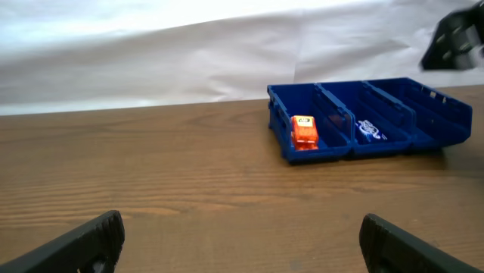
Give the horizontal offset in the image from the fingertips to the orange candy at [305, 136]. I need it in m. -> Right: 0.093 meters.
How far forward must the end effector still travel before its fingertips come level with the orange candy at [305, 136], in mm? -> 295 millimeters.
